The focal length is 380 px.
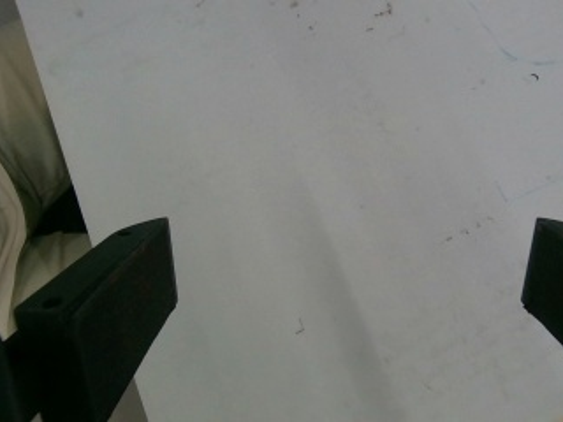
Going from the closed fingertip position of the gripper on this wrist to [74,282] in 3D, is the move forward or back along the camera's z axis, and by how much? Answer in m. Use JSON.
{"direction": "back", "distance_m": 0.042}

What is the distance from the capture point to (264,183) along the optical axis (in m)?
0.248

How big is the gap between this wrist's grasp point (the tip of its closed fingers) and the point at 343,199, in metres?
0.133

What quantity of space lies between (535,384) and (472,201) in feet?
0.368

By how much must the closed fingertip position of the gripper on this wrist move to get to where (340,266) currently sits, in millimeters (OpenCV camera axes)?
(18, 26, 121)

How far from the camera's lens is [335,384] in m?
0.218

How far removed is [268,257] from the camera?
23.8 centimetres

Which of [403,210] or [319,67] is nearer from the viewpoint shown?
[403,210]

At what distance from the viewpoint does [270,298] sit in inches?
9.13

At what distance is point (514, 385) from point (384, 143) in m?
0.165

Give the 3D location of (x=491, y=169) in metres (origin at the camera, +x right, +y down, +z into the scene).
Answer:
(0.136, -0.027, 0.237)

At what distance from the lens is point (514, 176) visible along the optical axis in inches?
9.23

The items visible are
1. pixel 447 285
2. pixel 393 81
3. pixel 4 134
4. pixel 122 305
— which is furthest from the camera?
pixel 4 134

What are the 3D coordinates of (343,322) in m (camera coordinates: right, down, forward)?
(0.037, 0.067, 0.225)

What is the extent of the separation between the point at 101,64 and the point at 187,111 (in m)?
0.073

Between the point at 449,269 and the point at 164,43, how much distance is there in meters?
0.247

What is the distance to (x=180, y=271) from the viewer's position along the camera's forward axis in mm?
241

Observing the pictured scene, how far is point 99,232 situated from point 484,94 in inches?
10.62

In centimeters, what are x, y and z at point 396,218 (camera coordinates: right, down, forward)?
(7.3, 0.5, 23.6)

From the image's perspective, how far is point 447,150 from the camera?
24.2cm

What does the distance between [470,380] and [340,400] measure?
0.250 feet

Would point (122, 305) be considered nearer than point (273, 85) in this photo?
Yes

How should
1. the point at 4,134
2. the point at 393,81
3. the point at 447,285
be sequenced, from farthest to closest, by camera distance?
the point at 4,134 → the point at 393,81 → the point at 447,285

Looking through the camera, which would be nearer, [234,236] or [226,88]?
[234,236]

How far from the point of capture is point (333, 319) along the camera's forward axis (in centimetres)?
22.6

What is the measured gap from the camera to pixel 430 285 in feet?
0.738

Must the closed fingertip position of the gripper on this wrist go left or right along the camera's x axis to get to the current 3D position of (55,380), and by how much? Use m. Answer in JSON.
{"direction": "left", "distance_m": 0.054}
